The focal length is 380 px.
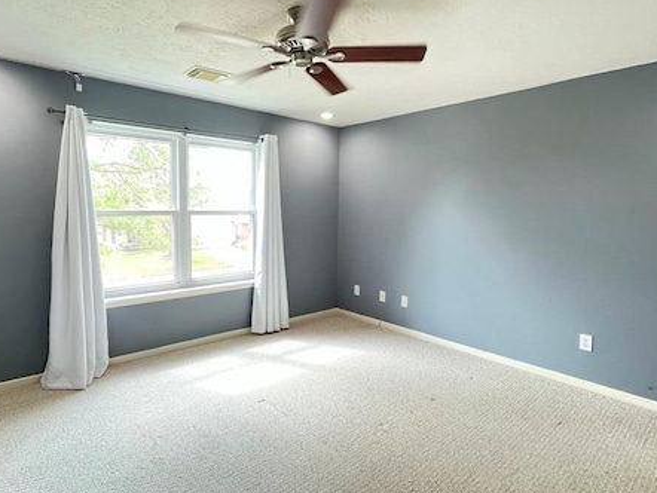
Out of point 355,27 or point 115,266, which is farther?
point 115,266

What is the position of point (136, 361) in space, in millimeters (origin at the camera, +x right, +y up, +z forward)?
(-1728, -1024, 3368)

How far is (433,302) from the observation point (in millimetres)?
4043

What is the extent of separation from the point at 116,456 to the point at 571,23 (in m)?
3.45

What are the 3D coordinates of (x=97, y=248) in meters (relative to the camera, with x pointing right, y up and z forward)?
(-1.88, -0.01, 3.02)

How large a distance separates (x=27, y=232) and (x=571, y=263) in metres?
4.23

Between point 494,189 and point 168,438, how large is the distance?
3.24 metres

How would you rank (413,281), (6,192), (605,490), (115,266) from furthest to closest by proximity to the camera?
(413,281)
(115,266)
(6,192)
(605,490)

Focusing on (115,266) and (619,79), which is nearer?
(619,79)

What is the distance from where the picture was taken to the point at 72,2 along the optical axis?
1845mm

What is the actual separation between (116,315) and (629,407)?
4.04 m

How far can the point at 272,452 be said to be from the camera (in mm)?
2196

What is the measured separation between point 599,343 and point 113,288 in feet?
13.1

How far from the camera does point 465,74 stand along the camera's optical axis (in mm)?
2941

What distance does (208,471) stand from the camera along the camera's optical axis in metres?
2.02

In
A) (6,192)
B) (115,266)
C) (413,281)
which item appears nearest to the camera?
(6,192)

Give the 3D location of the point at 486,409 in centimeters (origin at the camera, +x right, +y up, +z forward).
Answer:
(111, -114, 277)

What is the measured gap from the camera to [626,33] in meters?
2.22

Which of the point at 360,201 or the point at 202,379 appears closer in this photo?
the point at 202,379

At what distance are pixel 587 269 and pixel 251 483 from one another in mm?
2817

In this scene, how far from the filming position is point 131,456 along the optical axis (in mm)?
2109

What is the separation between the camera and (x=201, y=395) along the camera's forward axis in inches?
110

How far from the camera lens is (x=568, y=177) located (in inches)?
122
